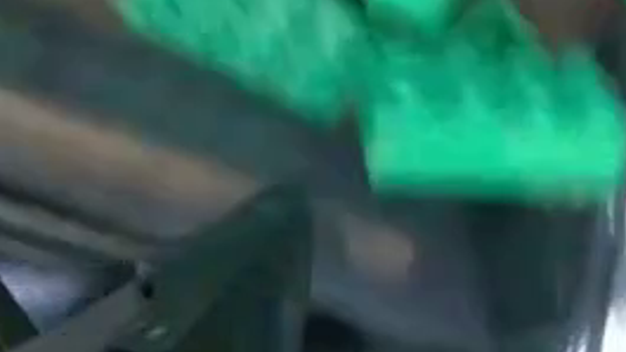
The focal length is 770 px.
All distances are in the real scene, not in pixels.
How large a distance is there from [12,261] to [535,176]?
0.17 m

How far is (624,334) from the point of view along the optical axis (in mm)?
178

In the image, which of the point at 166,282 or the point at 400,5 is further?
the point at 400,5

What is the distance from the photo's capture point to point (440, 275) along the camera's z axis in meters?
0.21

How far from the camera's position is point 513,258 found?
0.21 meters

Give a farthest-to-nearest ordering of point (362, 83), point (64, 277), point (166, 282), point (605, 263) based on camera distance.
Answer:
point (64, 277)
point (362, 83)
point (605, 263)
point (166, 282)

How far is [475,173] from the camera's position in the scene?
19.5 centimetres

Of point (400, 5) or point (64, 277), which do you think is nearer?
point (400, 5)

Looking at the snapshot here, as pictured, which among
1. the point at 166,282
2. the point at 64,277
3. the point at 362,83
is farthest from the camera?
the point at 64,277

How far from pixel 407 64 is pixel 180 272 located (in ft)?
0.44

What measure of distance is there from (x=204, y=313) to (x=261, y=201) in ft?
0.09

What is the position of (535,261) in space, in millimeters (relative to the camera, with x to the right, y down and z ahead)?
(60, 23, 203)

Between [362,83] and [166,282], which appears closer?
[166,282]

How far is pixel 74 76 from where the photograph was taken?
8.59 inches

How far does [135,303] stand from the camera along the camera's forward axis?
7.3 centimetres

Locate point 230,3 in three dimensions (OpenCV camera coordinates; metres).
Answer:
(-0.021, -0.044, 0.196)

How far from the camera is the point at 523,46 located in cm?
20.8

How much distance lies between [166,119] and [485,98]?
0.09 metres

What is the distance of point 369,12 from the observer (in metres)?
0.20

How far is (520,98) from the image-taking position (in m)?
0.19

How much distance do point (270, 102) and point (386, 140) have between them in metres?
0.05

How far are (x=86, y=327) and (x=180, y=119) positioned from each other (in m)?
0.16

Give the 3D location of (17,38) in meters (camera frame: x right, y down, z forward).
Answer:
(-0.078, -0.037, 0.212)
